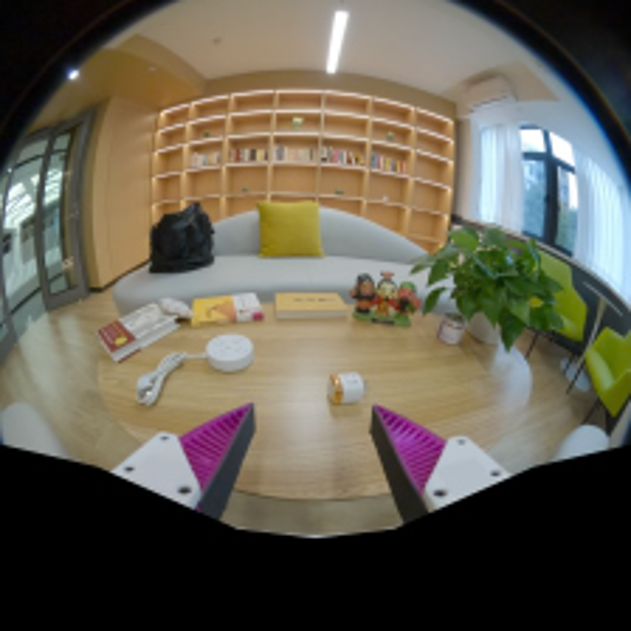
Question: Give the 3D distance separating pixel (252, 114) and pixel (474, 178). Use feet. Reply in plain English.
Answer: I'd say 9 feet.

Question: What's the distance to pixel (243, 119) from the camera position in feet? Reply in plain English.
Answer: Approximately 7 feet.

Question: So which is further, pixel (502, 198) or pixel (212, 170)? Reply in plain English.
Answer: Pixel (212, 170) sits farther back.

